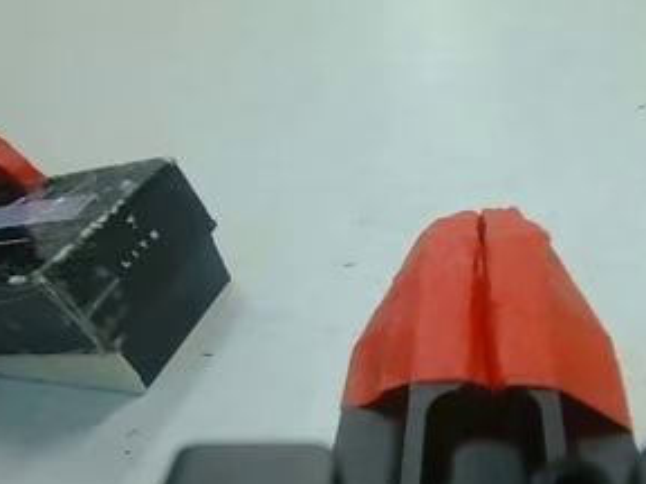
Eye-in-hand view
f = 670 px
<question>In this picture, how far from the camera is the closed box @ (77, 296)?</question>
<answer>17.5 centimetres</answer>
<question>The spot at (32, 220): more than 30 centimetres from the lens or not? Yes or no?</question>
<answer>no</answer>
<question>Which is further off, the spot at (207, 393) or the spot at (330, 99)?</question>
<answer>the spot at (330, 99)</answer>
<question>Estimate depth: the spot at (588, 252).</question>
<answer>18.5 centimetres</answer>
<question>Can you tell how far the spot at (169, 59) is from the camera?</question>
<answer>40.0 centimetres</answer>
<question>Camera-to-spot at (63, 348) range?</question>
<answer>18.7 centimetres</answer>
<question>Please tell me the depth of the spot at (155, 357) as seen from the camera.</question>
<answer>19.3 centimetres</answer>
